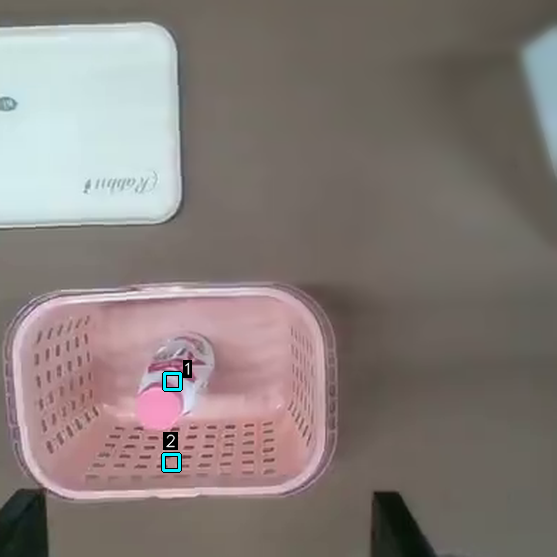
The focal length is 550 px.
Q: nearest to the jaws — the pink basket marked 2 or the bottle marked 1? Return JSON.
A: {"answer": "bottle"}
